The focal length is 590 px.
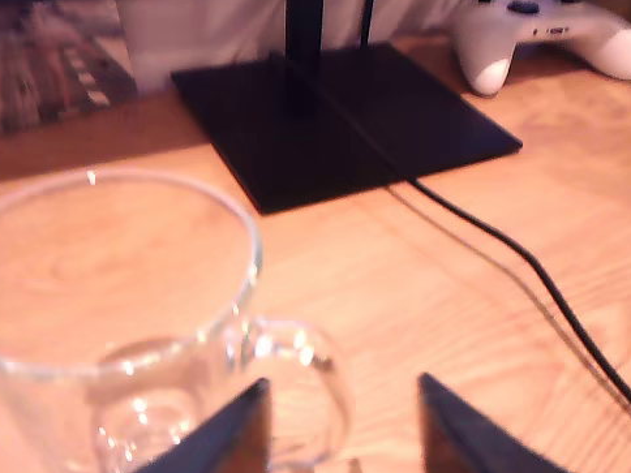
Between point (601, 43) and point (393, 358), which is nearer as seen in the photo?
point (393, 358)

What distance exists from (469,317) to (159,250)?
0.15 meters

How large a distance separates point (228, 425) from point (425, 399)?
0.04m

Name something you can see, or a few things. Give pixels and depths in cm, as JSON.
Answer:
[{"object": "cup", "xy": [94, 323], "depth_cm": 25.4}]

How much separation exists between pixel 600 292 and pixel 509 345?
0.213 ft

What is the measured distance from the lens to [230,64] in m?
0.46

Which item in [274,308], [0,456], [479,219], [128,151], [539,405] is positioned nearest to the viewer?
[0,456]

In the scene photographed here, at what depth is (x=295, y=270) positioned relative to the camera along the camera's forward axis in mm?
287

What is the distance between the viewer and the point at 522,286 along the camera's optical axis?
28.5 cm

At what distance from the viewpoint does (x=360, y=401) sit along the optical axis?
0.23 m

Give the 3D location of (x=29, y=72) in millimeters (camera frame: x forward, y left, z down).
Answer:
(374, 175, -100)

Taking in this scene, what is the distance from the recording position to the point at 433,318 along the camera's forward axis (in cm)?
26.5

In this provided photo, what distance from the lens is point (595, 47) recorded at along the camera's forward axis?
0.48 meters

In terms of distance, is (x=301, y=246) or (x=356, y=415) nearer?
(x=356, y=415)

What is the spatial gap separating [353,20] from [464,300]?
32.2 cm

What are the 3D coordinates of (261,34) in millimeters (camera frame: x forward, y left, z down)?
(471, 42, -157)

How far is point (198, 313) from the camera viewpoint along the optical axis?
261 mm

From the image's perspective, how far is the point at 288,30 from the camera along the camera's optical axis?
426 millimetres
